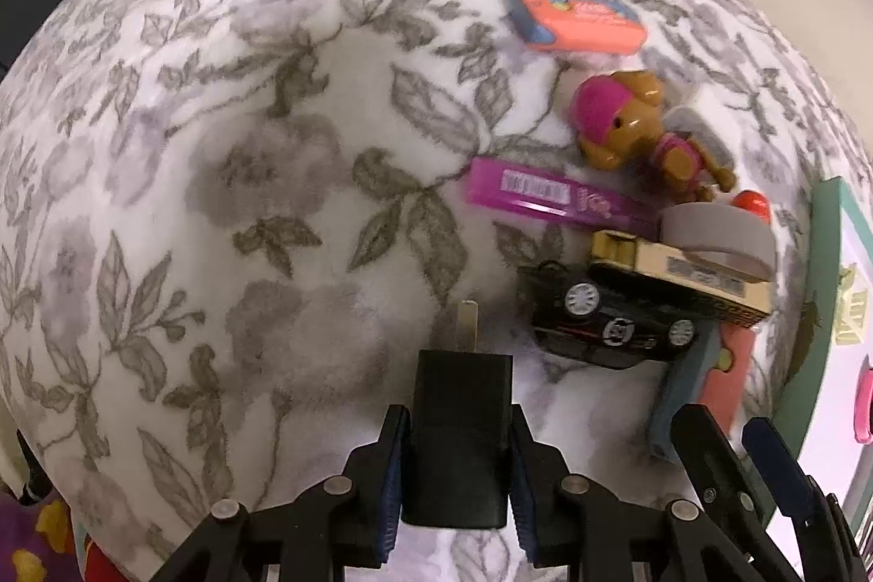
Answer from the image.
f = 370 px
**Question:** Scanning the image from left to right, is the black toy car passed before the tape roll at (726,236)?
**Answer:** yes

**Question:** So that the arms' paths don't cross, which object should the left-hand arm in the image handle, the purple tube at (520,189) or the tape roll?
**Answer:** the purple tube

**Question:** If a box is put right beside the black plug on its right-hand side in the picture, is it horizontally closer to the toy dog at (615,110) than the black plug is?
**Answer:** yes

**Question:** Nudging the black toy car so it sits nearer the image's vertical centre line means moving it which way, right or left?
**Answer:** left

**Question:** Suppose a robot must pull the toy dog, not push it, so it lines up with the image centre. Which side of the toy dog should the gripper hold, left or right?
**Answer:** left

